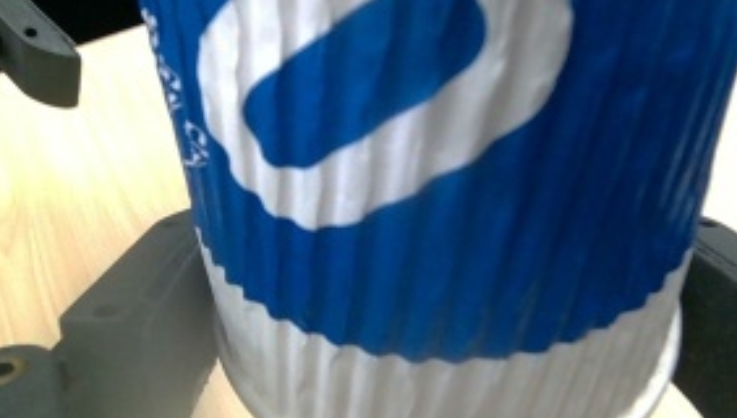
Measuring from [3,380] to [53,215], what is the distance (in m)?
0.351

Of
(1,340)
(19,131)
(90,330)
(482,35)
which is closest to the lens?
(482,35)

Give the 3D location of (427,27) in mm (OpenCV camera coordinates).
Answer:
(4, -14, 43)

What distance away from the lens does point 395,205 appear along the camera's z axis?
50mm

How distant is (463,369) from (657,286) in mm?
24

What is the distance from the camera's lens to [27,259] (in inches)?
13.55

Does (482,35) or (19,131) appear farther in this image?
(19,131)

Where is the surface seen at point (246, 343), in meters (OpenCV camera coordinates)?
(-0.015, 0.016, 0.070)

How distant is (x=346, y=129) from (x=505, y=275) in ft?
0.067

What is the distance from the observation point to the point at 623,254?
0.056 meters

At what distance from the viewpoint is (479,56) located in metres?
0.043

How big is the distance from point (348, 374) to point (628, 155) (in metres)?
0.036

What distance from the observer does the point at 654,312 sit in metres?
0.064

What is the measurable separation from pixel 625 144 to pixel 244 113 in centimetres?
3.4

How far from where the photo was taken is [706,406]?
8.0 cm

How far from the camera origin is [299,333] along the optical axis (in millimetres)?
62

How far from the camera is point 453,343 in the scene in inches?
2.26

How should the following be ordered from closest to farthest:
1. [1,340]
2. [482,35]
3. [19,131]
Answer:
[482,35], [1,340], [19,131]

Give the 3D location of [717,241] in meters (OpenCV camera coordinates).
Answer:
(0.050, 0.005, 0.080)

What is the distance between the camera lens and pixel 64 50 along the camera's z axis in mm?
136

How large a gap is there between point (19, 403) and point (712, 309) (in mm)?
85

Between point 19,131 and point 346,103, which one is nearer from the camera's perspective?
point 346,103

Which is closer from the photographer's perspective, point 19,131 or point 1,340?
point 1,340
